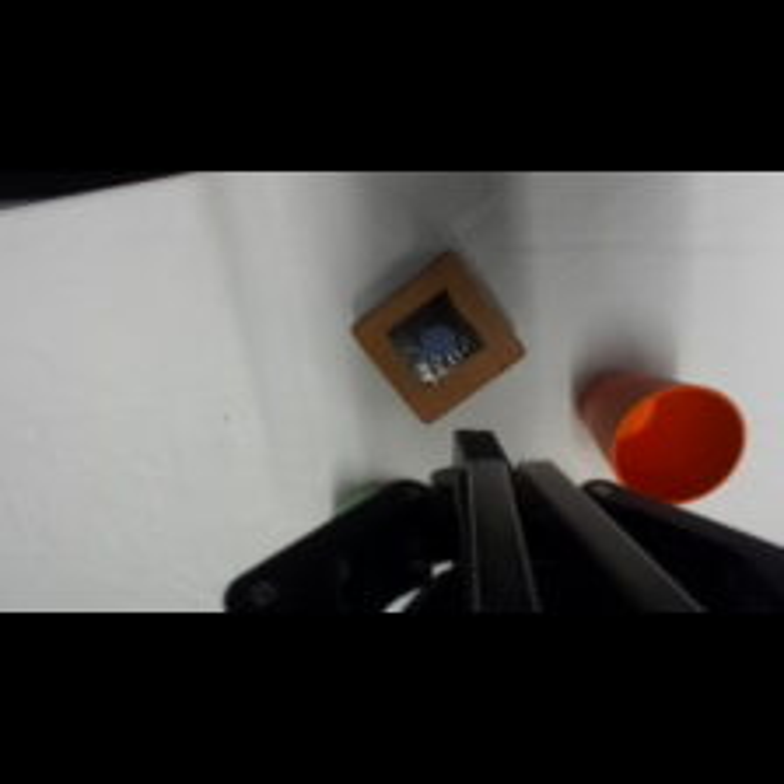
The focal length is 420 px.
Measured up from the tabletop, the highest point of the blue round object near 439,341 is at four centimetres.
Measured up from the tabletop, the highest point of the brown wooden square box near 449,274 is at four centimetres.
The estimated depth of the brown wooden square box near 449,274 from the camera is twenty-eight centimetres.
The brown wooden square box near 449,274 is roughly nine centimetres across.
